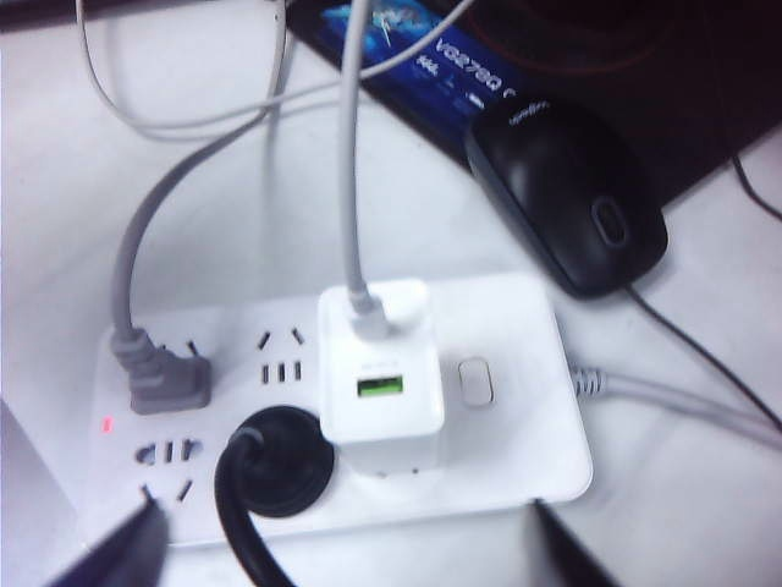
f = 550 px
[request] how far till the fingertips are even with the black mouse at pixel (x=570, y=202)
[reply] 16.3 cm in the pointing direction.
[request] how far till the fingertips are even with the grey ribbed plug at pixel (x=159, y=374)
[reply] 8.9 cm in the pointing direction.
[request] how far till the fingertips are even with the charger at pixel (x=379, y=391)
[reply] 5.0 cm in the pointing direction.
[request] how far till the fingertips are even with the black round plug at pixel (x=275, y=471)
[reply] 6.6 cm in the pointing direction.
[request] how far till the fingertips are even with the socket at pixel (x=513, y=355)
[reply] 11.3 cm in the pointing direction.
[request] teleop check: sideways distance from claw to the socket at pixel (x=513, y=355)?
[reply] 5.2 cm right.
